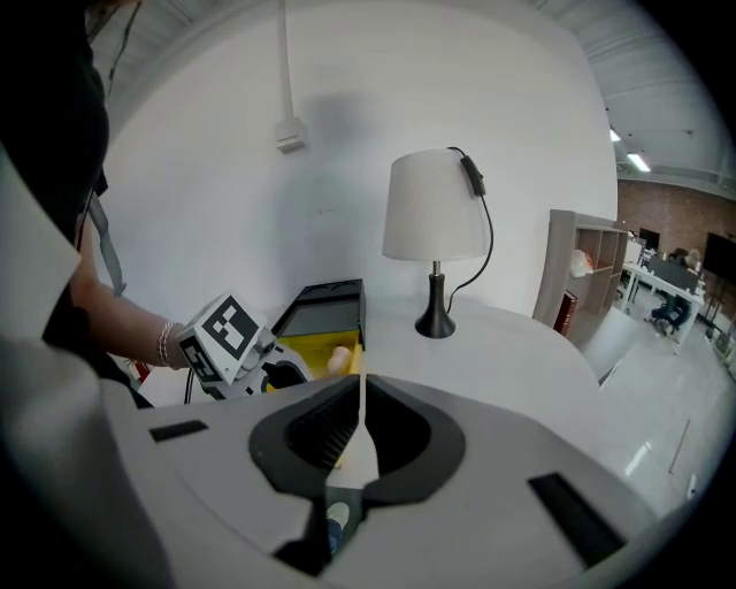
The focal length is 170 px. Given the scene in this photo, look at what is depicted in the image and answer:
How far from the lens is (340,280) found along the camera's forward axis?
0.616 metres

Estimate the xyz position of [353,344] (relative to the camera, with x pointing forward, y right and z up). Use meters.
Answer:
(0.379, -0.025, -0.126)

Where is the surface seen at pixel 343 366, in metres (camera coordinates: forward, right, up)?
(0.299, -0.039, -0.142)

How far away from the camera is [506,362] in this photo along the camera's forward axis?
0.267 meters

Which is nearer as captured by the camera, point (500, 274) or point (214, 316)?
point (214, 316)

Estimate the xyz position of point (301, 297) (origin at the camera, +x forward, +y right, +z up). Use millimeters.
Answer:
(507, -191, -26)

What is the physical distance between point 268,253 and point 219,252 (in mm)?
238

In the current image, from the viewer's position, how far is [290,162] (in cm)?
46.5

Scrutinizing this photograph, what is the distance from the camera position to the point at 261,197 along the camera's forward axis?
0.503m

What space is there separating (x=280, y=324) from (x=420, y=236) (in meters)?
0.364

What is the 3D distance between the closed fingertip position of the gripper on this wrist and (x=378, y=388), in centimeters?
2.3

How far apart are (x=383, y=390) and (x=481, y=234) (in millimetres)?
255

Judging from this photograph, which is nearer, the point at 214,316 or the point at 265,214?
the point at 214,316

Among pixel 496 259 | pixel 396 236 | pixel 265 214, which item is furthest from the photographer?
pixel 496 259

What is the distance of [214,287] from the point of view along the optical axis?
2.048 ft

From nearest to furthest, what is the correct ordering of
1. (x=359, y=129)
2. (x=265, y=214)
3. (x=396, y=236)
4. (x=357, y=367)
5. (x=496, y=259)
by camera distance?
(x=396, y=236) → (x=357, y=367) → (x=359, y=129) → (x=265, y=214) → (x=496, y=259)

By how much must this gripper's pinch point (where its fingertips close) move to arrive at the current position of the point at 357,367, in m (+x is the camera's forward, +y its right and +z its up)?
(0.201, -0.007, -0.095)

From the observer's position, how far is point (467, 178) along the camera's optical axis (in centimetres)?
20.6

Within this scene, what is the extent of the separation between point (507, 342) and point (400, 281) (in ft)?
1.273

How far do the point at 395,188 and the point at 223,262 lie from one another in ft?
2.311

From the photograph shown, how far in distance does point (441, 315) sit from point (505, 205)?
533 mm

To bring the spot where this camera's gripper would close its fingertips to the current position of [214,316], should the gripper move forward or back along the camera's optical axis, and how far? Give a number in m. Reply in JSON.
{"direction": "forward", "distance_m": 0.033}

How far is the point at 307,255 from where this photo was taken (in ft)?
1.912

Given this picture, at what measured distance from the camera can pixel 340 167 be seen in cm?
47.6

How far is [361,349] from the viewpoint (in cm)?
36.0

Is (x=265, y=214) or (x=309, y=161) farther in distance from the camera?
(x=265, y=214)

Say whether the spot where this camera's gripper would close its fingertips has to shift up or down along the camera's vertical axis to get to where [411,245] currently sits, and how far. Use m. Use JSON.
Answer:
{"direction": "up", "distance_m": 0.120}
